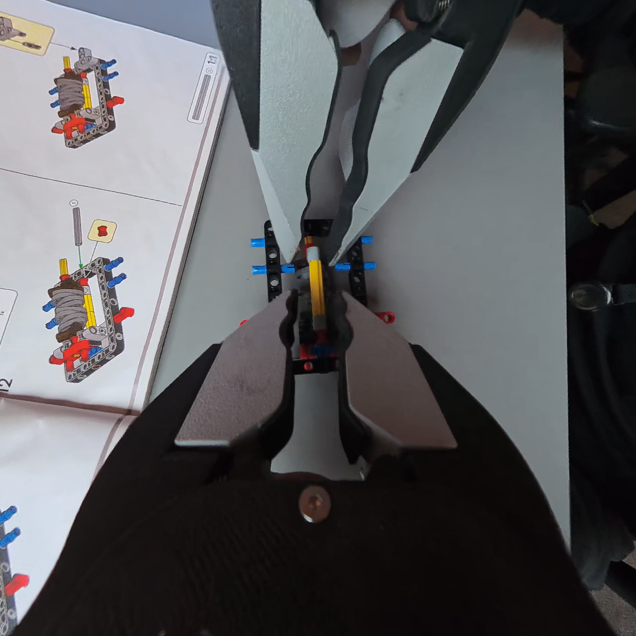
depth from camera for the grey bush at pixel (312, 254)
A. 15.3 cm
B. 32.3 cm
A

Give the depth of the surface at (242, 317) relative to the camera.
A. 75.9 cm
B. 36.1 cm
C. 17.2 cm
C

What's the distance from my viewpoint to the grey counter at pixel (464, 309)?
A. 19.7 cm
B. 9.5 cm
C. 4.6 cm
A

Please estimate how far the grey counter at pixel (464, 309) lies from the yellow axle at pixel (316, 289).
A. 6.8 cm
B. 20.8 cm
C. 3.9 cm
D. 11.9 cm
D

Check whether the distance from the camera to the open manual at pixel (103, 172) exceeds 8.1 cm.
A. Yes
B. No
A

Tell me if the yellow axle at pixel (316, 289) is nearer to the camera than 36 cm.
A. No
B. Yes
B

